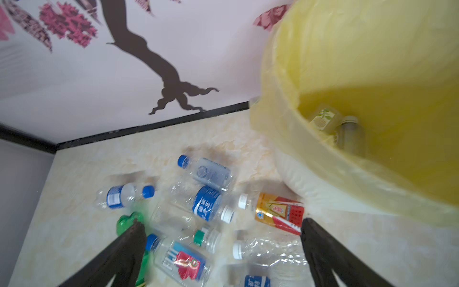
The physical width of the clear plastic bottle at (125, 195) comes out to 5.4 cm.
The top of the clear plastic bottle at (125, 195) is 5.9 cm above the floor.
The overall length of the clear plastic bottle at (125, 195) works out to 16.7 cm.
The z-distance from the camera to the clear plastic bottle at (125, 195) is 42.2 cm.
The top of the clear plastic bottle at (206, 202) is 6.6 cm above the floor.
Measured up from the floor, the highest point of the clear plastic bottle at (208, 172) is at 5.9 cm.
